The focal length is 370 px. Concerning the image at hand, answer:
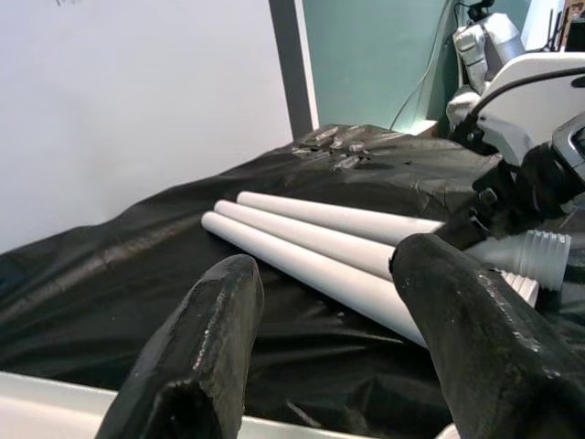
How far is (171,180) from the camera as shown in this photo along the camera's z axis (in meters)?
0.644

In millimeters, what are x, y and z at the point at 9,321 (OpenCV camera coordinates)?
(-285, 101, 365)

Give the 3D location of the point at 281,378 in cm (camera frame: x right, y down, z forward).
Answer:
(-1.1, 11.7, 27.3)

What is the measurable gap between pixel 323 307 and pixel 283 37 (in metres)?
0.608

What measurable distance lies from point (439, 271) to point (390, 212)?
371mm

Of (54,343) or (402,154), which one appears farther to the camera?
(402,154)

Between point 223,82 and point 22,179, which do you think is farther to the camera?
point 223,82

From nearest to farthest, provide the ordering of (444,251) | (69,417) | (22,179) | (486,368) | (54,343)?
(486,368) < (444,251) < (69,417) < (54,343) < (22,179)

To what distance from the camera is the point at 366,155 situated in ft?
1.972

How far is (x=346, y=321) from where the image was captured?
0.311 meters

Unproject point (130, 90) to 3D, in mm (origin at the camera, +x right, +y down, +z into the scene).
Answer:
(-255, -198, 563)

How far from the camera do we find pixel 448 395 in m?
0.074

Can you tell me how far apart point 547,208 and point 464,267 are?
0.786ft

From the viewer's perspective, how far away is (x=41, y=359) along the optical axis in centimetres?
31.5

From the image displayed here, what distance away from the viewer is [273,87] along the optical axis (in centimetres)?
79.5

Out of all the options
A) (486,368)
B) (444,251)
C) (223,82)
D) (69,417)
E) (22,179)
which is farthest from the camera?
(223,82)

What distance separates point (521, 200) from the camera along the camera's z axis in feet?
0.908

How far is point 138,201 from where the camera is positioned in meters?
0.604

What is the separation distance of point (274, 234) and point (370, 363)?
0.185 metres

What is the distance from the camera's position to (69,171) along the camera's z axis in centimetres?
51.8

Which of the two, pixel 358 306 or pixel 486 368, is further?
pixel 358 306

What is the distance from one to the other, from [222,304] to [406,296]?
2.04 inches

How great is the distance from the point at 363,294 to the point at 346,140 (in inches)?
17.06
